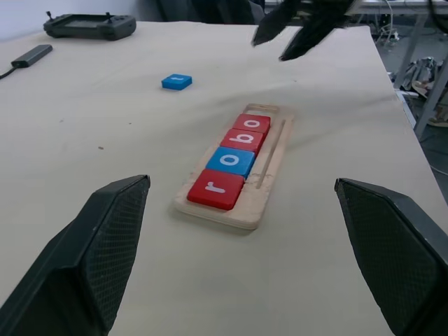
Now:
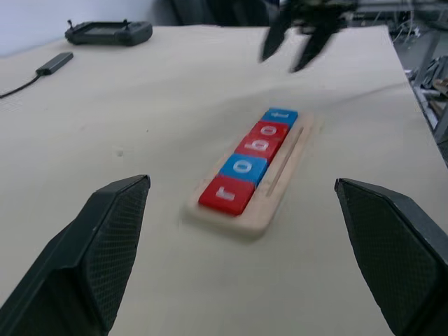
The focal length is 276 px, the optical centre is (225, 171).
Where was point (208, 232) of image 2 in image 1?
[197, 226]
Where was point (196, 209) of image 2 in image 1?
[186, 204]
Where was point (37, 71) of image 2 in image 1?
[13, 63]
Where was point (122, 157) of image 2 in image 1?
[105, 151]
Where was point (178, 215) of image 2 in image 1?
[165, 210]
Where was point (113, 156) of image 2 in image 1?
[96, 150]
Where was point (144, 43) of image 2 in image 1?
[127, 37]
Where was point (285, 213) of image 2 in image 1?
[277, 206]
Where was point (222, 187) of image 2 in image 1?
[211, 182]
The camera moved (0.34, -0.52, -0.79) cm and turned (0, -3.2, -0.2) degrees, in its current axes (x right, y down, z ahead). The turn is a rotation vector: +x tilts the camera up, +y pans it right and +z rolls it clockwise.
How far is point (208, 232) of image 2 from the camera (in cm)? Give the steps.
Same point in image 1: (197, 226)
Lens distortion: small
With the camera's turn undone = (197, 226) rotated by (0, 3.2, 0.2) degrees = (212, 226)
Parallax in y = 226 - 232 = -6 px, too small to triangulate
Depth ~ 18.0 cm
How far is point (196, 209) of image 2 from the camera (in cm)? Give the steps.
Same point in image 1: (186, 204)
Lens distortion: small
With the camera's turn undone = (186, 204) rotated by (0, 3.2, 0.2) degrees = (202, 204)
Parallax in x = 202 - 196 = 6 px, too small to triangulate
Depth ~ 18.6 cm
